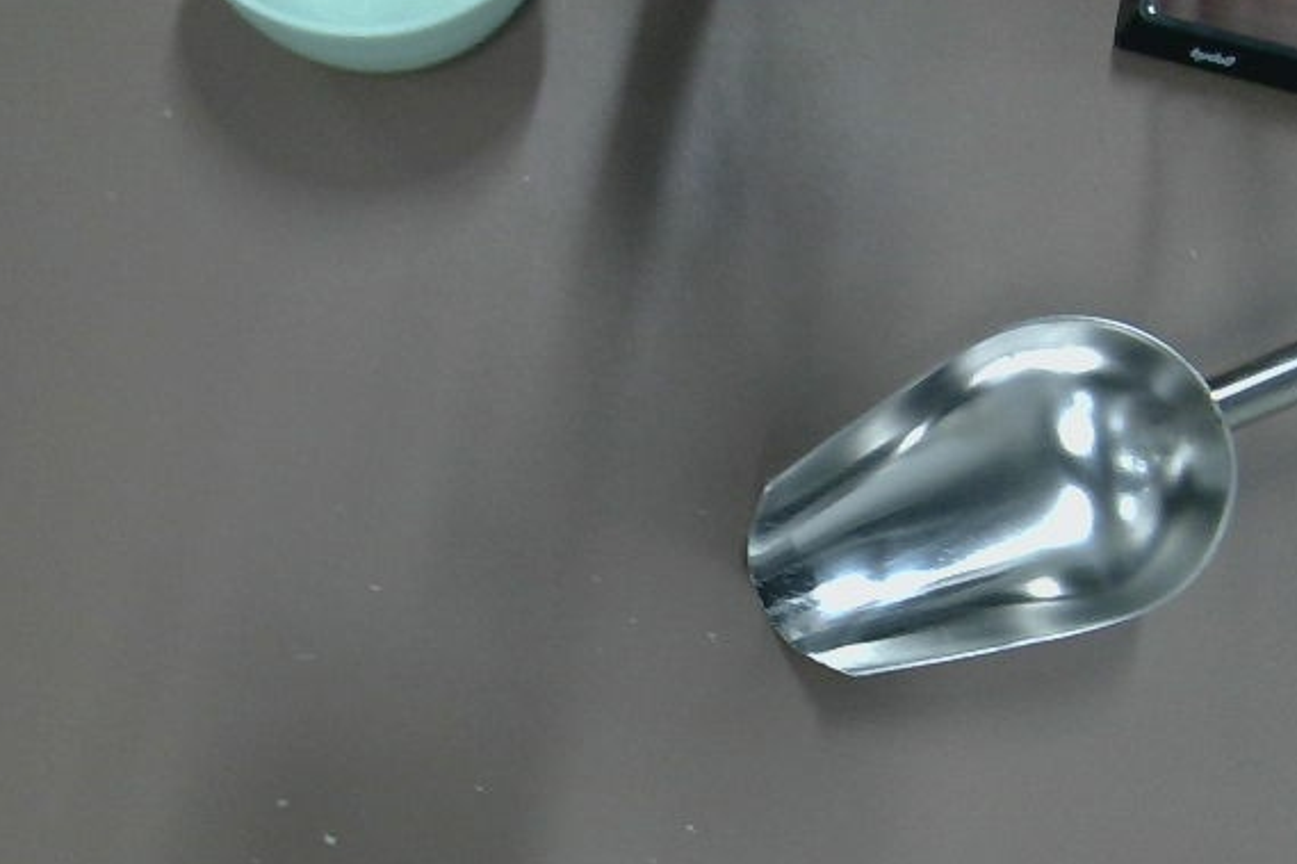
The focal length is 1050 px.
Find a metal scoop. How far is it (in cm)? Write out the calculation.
Position in the image: (1031, 493)
Edge pixels: (750, 538), (1231, 442)
Size in the image = sqrt((1231 - 750)**2 + (538 - 442)**2) = 490 px
Actual size ~ 15.2 cm
Distance = focal length * actual size / size in the image = 1050 * 15.2 / 490 = 32.6 cm
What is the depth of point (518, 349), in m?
0.374
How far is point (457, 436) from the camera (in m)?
0.369
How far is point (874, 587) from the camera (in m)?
0.349
